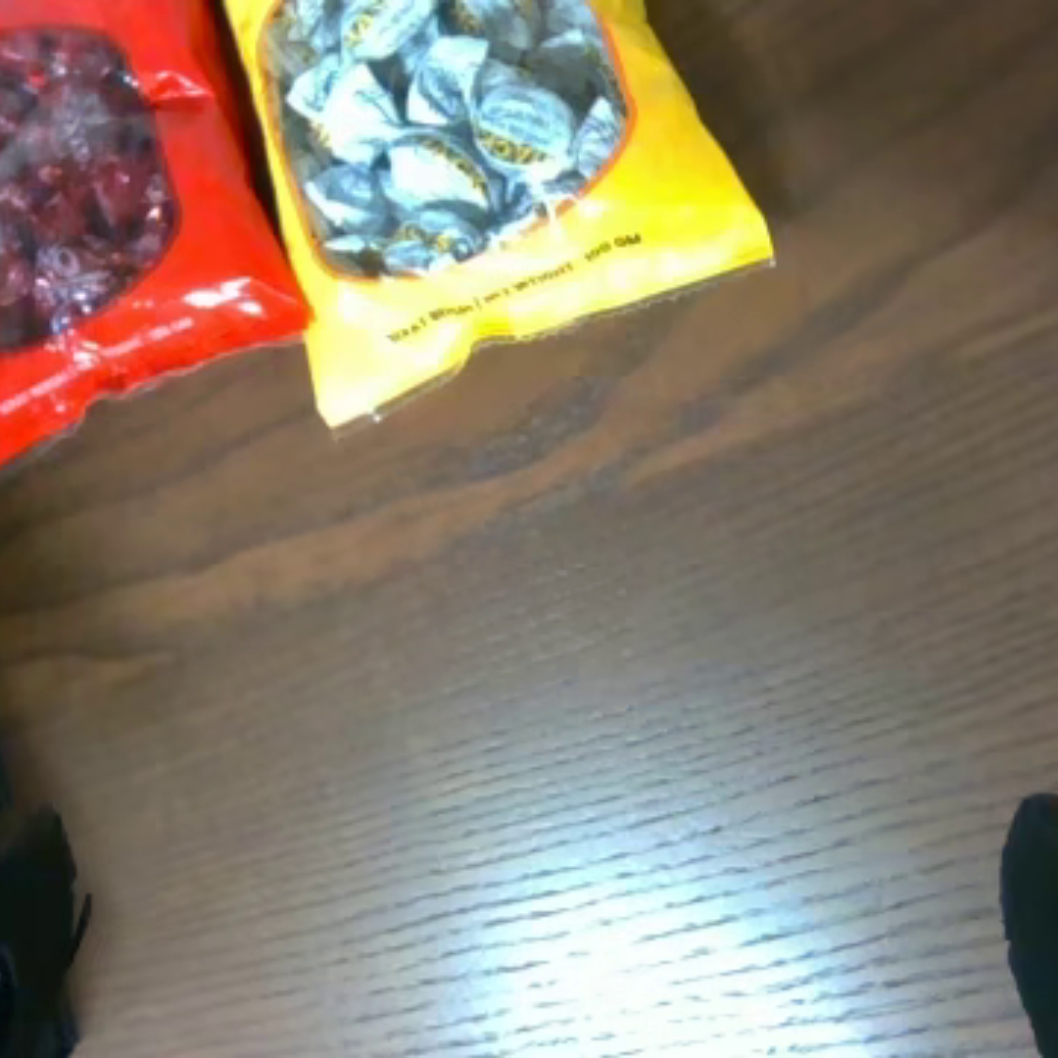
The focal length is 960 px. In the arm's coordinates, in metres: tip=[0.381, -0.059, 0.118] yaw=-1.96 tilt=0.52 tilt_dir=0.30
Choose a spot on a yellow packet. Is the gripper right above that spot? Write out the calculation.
Yellow packet: at (515, 195)
Where the gripper would land: (720, 659)
Gap right in the image ≈ -0.040 m
Gap up in the image ≈ 0.100 m
Image right, in the arm's axes = (cos(yaw), sin(yaw)) = (cos(-1.96), sin(-1.96)) = (-0.379, -0.925)
Image up, in the arm's axes = (-sin(yaw), cos(yaw)) = (0.925, -0.379)
Move = gap right × image right + gap up × image up = -0.040 × (-0.379, -0.925) + 0.100 × (0.925, -0.379) = (0.108, -0.001) m
New position = tip + move = (0.381, -0.059) + (0.108, -0.001) = (0.489, -0.060) m
Distance to move = √(0.108² + (-0.001)²) = 0.108 m
Lined up (within 0.02 m)? 0.108 ≥ 0.02, so no
